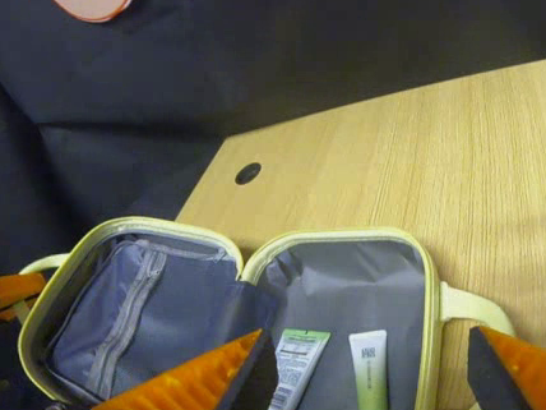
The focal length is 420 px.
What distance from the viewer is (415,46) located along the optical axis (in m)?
0.503

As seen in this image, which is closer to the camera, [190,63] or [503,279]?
[503,279]

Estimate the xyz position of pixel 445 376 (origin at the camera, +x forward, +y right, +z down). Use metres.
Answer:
(0.295, 0.135, 0.167)

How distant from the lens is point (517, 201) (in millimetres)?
366

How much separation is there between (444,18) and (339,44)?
0.156 metres

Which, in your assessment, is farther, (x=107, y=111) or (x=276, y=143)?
(x=107, y=111)

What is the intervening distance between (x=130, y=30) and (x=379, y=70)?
42.0 cm

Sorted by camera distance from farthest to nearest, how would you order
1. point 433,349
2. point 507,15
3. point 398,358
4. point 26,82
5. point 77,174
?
point 77,174 → point 26,82 → point 507,15 → point 398,358 → point 433,349

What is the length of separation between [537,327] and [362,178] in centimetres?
31.8

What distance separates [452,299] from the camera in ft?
0.999

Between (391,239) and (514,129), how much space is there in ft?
0.782

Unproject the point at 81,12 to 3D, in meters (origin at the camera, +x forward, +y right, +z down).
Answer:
(0.583, -0.353, -0.355)

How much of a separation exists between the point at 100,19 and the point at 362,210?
555mm

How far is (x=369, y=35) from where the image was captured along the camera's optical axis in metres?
0.508

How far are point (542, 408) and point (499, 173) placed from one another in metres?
0.381

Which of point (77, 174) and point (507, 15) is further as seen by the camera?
point (77, 174)

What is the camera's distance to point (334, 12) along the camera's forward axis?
1.596ft

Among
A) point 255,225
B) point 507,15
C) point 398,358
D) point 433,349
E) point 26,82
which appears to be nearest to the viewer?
point 433,349

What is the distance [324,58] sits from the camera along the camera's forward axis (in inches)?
22.42

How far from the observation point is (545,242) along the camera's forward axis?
31.9cm

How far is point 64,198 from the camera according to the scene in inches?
38.22

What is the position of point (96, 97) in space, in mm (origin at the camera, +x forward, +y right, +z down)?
(775, -378, -236)

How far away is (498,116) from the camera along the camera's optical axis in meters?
0.451
